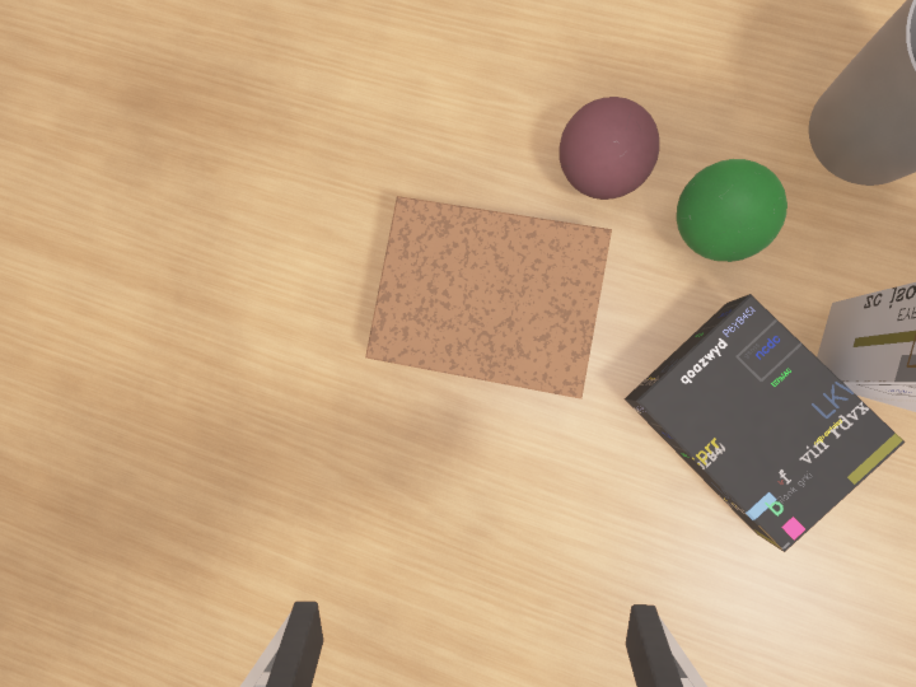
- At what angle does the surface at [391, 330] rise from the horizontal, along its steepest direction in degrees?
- ~0°
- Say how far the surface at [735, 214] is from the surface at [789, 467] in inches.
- ~4 inches
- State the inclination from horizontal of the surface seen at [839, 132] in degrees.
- ~86°
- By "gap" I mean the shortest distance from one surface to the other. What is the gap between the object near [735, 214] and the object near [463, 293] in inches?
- ~1 inch
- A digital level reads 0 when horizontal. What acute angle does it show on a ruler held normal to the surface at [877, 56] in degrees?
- ~3°
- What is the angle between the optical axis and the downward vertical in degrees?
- ~7°
